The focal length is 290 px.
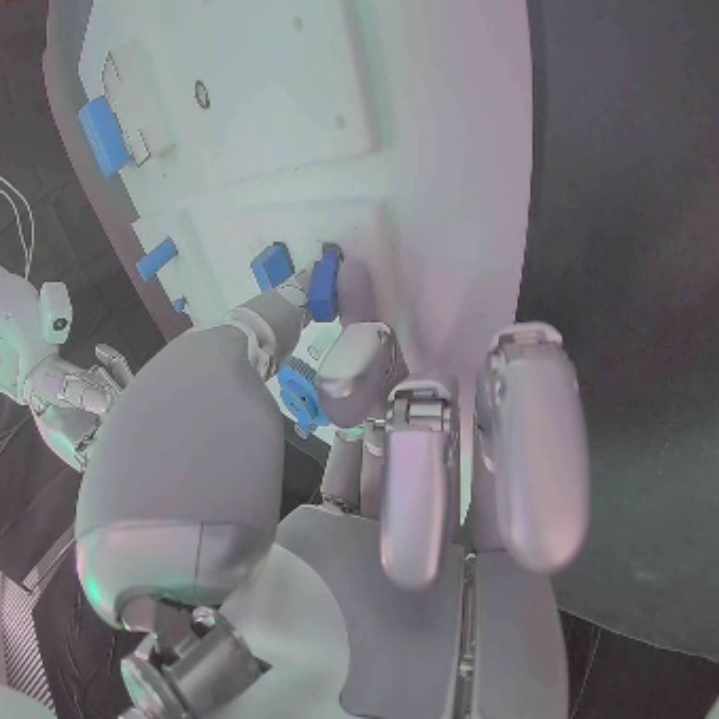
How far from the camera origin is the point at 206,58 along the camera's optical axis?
90 millimetres

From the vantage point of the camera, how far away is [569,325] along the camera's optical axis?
3.67 inches

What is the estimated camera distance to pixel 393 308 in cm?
12.8

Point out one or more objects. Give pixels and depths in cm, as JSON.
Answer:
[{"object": "dark blue peg", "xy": [321, 278], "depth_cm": 11.6}]

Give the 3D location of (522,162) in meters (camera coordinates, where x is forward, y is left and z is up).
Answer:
(0.071, -0.050, 0.045)

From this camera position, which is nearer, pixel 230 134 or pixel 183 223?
pixel 230 134

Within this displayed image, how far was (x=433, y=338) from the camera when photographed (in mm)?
130

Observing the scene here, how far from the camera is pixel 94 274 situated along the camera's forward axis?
0.75m

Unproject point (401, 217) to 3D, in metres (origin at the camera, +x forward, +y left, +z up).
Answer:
(0.103, -0.017, 0.043)

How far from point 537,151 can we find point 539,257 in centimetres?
2.9

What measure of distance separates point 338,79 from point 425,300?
2.99 inches

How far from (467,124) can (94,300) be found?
50.04 inches

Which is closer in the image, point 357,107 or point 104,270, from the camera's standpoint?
point 357,107

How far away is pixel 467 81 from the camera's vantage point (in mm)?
65

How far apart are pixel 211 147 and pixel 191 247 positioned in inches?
4.01

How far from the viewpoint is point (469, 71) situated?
0.06 meters

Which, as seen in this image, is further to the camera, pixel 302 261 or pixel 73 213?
pixel 73 213

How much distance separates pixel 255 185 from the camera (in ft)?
0.43
